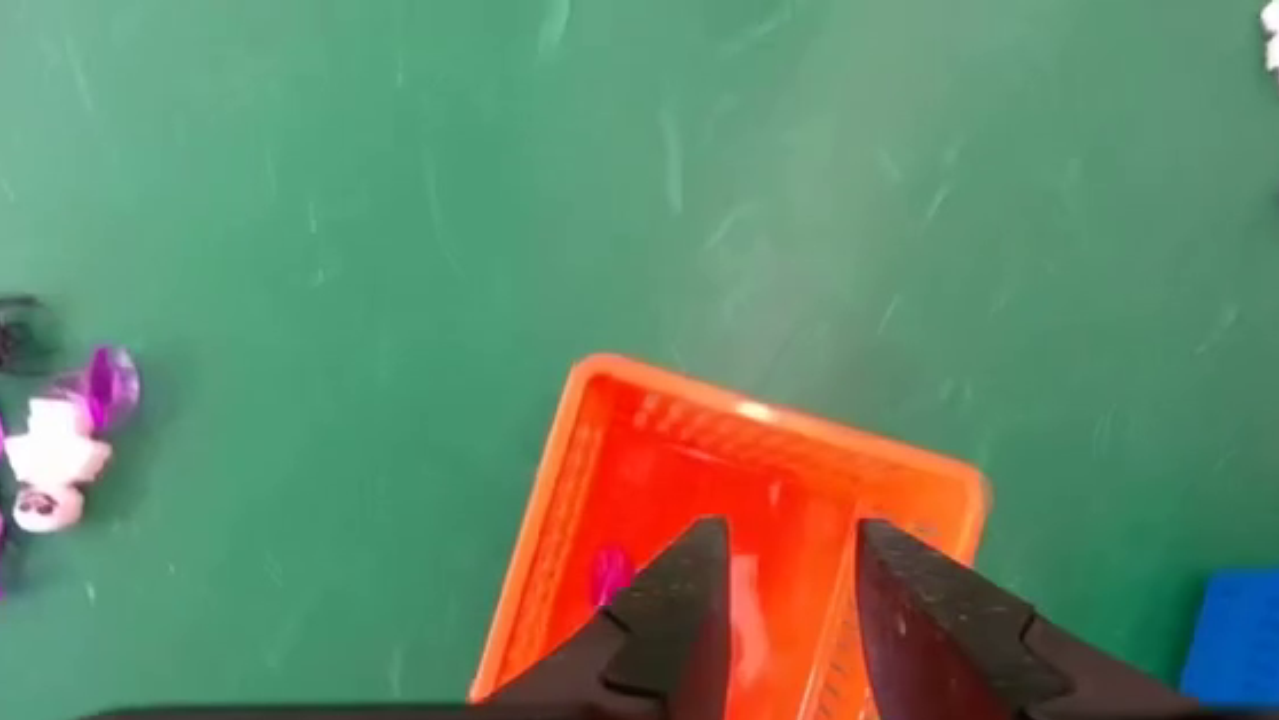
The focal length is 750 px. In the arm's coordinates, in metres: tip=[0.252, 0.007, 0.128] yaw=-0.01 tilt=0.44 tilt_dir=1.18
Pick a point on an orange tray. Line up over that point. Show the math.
Orange tray: at (668, 450)
Spot straight below the gripper: (692, 502)
Gap right in the picture ≈ -0.007 m
Gap up in the picture ≈ 0.016 m
Picture right, in the arm's axes = (cos(yaw), sin(yaw)) = (cos(-0.01), sin(-0.01)) = (1.000, -0.010)
Picture up, in the arm's axes = (-sin(yaw), cos(yaw)) = (0.010, 1.000)
Move = gap right × picture right + gap up × picture up = -0.007 × (1.000, -0.010) + 0.016 × (0.010, 1.000) = (-0.007, 0.016) m
Target = tip + move = (0.252, 0.007) + (-0.007, 0.016) = (0.245, 0.023) m
Length of the move = √((-0.007)² + 0.016²) = 0.017 m
Lined up before the move (within 0.02 m)? 0.017 < 0.02, so yes
